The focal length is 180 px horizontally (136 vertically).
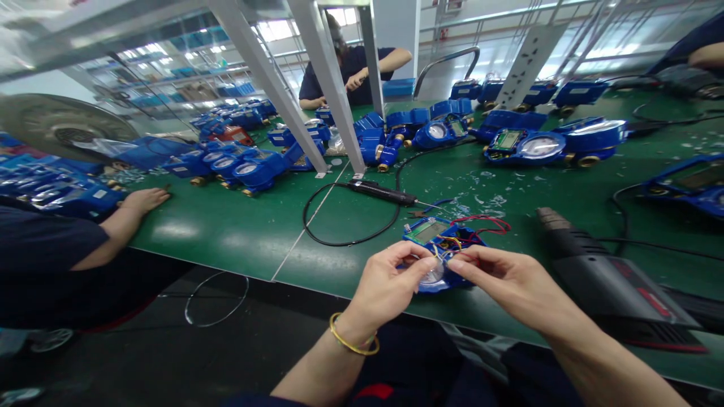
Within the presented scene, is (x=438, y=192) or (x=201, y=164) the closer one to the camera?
(x=438, y=192)

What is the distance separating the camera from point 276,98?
375mm

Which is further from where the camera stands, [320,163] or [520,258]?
[320,163]

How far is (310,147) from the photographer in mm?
493

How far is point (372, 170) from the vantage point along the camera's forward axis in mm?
563

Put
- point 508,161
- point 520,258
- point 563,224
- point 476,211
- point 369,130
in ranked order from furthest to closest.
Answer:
1. point 369,130
2. point 508,161
3. point 476,211
4. point 563,224
5. point 520,258

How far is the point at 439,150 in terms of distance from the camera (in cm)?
60.6

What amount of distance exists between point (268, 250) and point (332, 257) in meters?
0.160

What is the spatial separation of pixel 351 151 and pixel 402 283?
42.1 cm

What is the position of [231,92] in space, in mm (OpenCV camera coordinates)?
(-2958, -3206, 3828)

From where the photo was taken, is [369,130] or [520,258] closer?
[520,258]

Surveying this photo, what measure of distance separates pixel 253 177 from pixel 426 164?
50.8cm

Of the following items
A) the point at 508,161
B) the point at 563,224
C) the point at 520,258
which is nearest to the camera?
the point at 520,258

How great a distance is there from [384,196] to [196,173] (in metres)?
0.634

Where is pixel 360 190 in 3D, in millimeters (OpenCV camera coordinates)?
(-23, -53, 487)

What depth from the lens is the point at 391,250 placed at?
0.204m

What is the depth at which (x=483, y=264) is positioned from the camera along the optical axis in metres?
0.211

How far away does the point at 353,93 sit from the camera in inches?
42.04

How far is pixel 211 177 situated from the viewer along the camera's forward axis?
0.673 metres

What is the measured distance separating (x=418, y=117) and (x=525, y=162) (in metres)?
0.373

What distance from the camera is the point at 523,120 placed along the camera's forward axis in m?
0.485

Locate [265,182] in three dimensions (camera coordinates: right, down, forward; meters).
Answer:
(-0.311, -0.088, 0.536)

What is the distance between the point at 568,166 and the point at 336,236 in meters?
0.634
